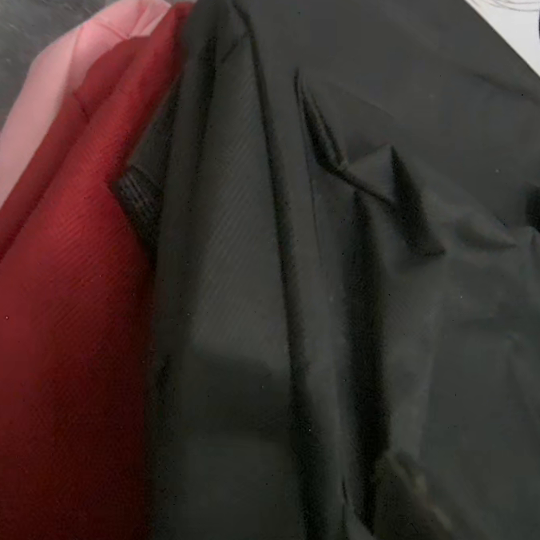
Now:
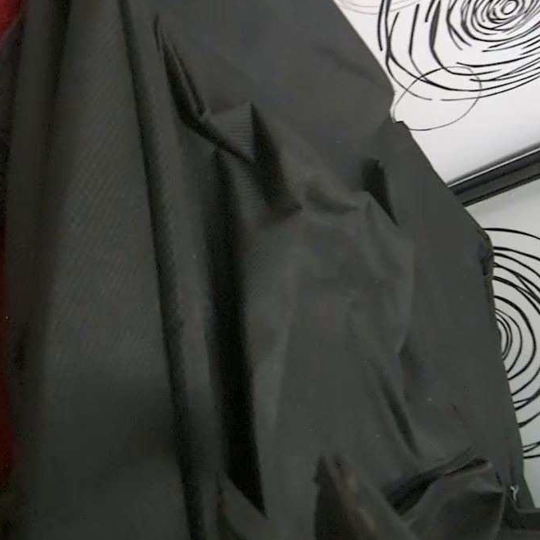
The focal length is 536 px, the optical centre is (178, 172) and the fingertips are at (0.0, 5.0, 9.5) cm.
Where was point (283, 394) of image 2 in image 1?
[425, 440]
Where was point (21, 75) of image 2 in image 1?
[175, 137]
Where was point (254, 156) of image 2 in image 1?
[395, 198]
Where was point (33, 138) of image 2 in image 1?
[181, 195]
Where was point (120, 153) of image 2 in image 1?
[252, 210]
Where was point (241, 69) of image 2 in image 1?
[384, 110]
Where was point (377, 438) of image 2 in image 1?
out of view
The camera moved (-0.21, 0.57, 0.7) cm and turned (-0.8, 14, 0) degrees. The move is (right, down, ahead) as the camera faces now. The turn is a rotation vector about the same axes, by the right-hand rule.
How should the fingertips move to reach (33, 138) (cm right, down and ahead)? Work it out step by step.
Same point in image 1: (181, 195)
Lens distortion: small, but non-square pixels can throw off triangulation
Depth by eye ≈ 11.3 cm
Right of the camera = (x − centre x) × depth ÷ focal length = (33 − 178) × 11.3 ÷ 536 = -3.1 cm
Down from the camera = (y − centre y) × depth ÷ focal length = (138 − 172) × 11.3 ÷ 536 = -0.7 cm
From the fingertips = (right, down, depth) − fingertips = (-3.1, -0.7, 11.3) − (0.0, 5.0, 9.5) = (-3.1, -5.7, 1.8) cm
Between the fingers? no
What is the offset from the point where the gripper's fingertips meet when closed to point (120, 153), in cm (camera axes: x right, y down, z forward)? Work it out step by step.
Same point in image 1: (252, 210)
Lens distortion: small, but non-square pixels can throw off triangulation
Depth by eye ≈ 10.8 cm
Right of the camera = (x − centre x) × depth ÷ focal length = (120 − 178) × 10.8 ÷ 536 = -1.2 cm
Down from the camera = (y − centre y) × depth ÷ focal length = (153 − 172) × 10.8 ÷ 536 = -0.4 cm
From the fingertips = (right, down, depth) − fingertips = (-1.2, -0.4, 10.8) − (0.0, 5.0, 9.5) = (-1.2, -5.4, 1.3) cm
Between the fingers? no
